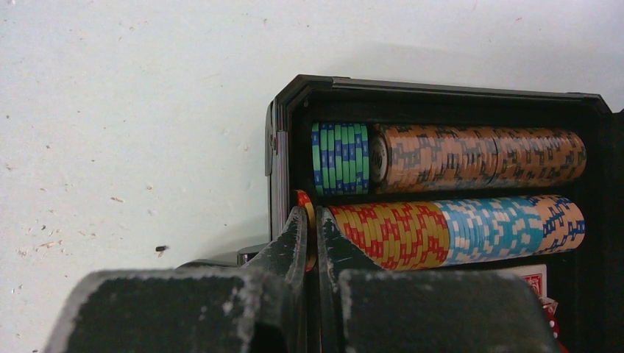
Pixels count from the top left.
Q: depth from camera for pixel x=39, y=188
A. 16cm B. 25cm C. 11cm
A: A
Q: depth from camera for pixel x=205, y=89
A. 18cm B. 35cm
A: A
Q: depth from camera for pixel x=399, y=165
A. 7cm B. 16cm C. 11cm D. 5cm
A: B
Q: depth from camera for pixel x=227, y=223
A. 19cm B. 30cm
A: A
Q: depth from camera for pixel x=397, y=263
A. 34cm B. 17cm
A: B
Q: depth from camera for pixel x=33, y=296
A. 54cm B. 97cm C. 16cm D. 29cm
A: C
